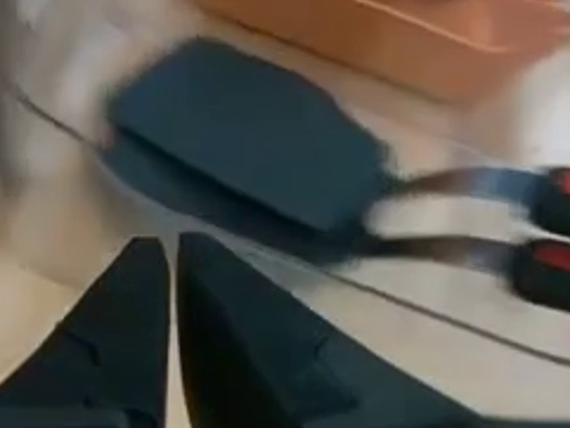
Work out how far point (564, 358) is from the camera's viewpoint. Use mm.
371 millimetres
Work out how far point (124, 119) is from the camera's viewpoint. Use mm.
321 millimetres
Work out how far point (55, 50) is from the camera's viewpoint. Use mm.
339 millimetres
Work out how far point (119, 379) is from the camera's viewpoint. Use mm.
65 millimetres
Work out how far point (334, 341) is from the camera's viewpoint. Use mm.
77 millimetres
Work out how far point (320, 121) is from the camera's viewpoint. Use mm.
353 millimetres
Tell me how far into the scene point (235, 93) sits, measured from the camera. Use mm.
355 millimetres
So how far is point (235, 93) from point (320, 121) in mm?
40 millimetres
